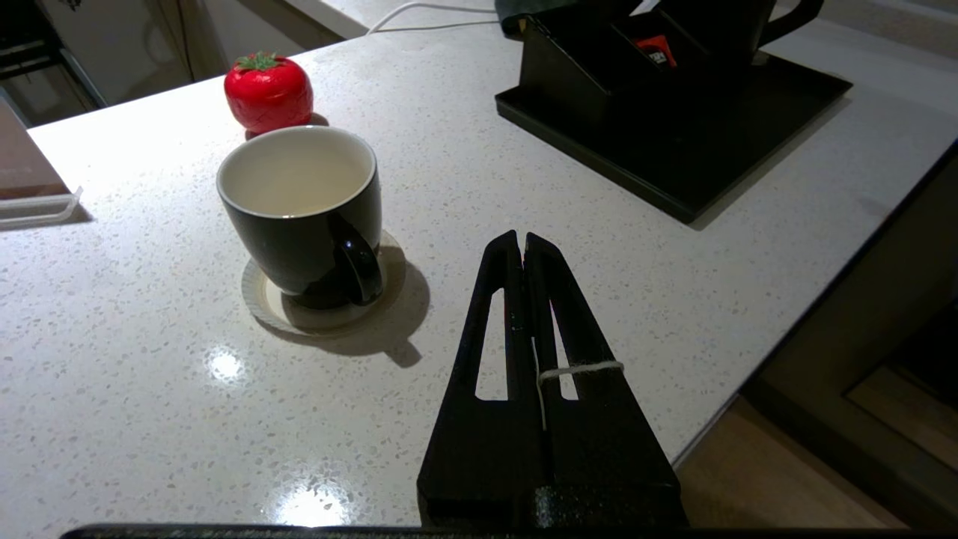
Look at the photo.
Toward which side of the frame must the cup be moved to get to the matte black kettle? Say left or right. right
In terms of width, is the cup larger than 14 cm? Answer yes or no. no
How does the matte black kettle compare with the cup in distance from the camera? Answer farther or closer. farther
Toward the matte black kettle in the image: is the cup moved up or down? up
